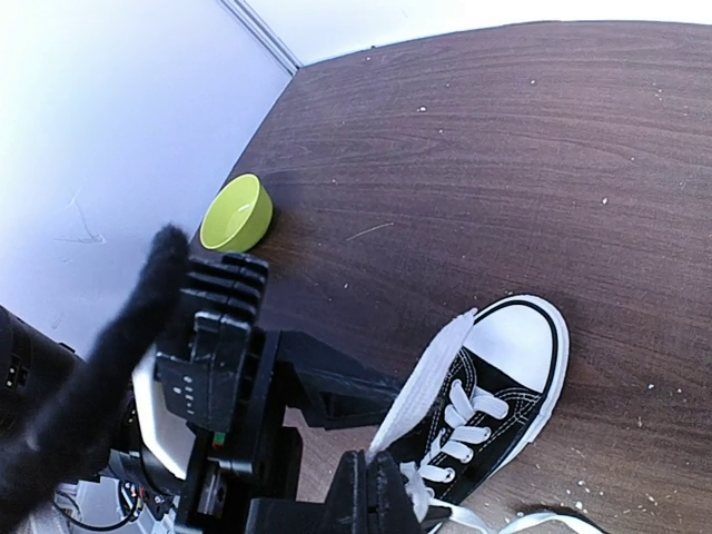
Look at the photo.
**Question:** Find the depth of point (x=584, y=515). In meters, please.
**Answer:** 0.177 meters

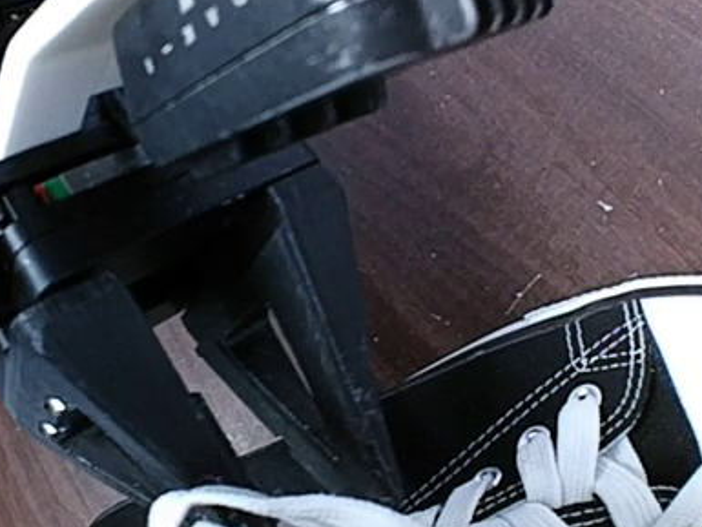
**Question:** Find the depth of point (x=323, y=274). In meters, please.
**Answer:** 0.130 meters

